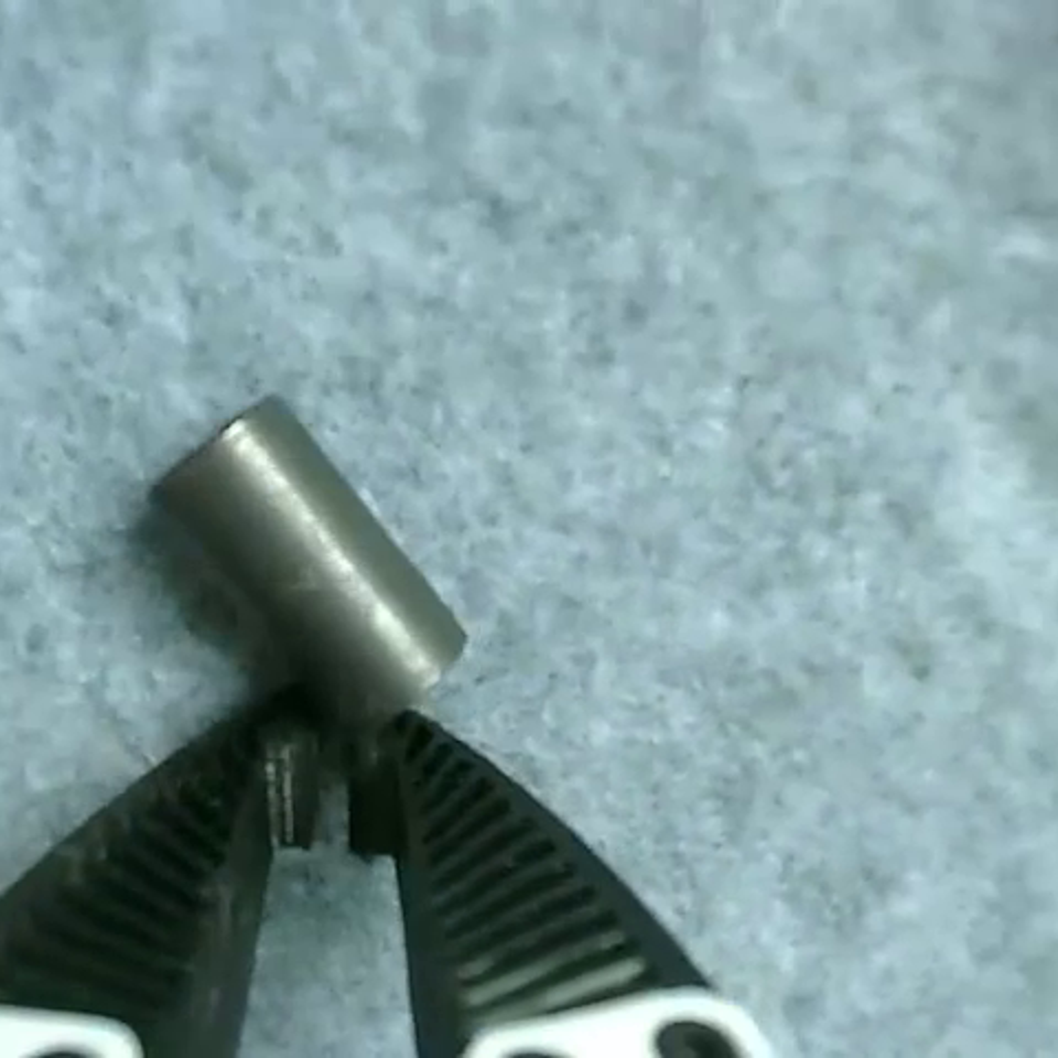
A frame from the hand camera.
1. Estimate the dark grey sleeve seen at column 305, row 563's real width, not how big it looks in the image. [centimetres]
1.5 centimetres.
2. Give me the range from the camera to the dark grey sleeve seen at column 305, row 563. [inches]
4.0 inches.
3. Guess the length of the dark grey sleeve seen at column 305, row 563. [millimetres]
34 millimetres.
